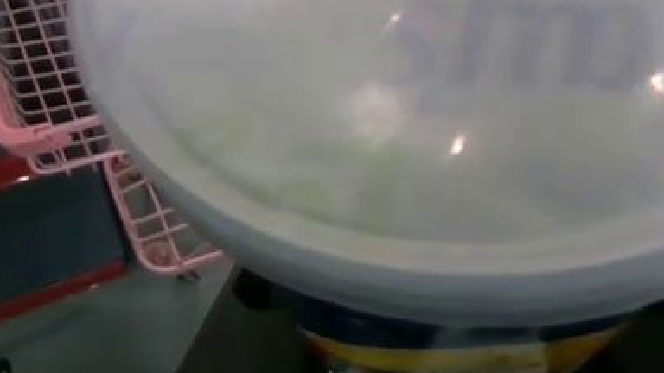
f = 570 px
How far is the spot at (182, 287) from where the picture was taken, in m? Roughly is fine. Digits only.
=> 1.14
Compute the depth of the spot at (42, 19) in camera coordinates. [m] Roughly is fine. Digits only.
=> 0.66
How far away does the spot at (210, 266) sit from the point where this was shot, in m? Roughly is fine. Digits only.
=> 1.15
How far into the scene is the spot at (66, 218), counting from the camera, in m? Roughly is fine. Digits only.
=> 1.07
